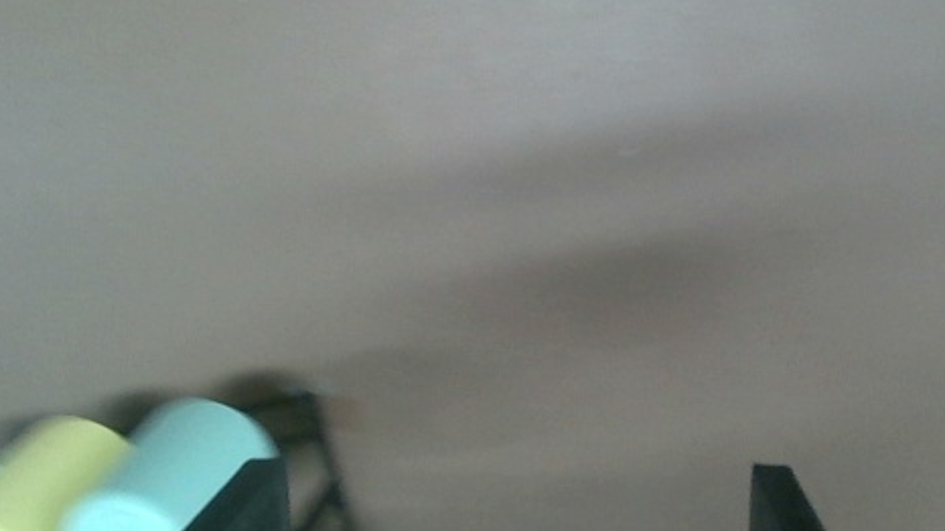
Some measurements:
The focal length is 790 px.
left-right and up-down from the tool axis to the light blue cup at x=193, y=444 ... left by 7.6 in; down by 4.1 in
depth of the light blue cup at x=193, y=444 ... 16.5 in
